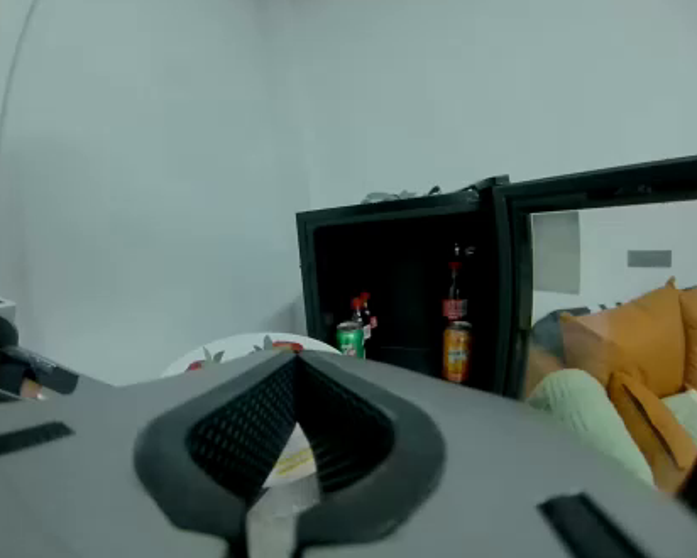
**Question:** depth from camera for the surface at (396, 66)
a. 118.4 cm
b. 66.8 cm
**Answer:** b. 66.8 cm

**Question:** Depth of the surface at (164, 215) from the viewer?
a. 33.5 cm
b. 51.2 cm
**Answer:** b. 51.2 cm

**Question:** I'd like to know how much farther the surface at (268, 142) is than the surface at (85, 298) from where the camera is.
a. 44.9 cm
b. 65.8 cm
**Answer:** a. 44.9 cm

